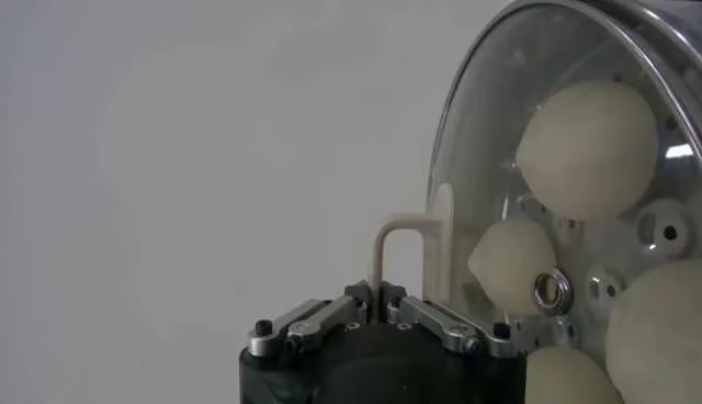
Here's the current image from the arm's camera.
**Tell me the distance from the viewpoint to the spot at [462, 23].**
576 millimeters

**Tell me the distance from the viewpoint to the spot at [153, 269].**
556 millimeters

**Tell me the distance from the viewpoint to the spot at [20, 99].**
539 millimeters

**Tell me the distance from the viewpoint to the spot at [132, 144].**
547 millimeters

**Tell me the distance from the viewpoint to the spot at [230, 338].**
566 millimeters

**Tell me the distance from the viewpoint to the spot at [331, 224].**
571 millimeters

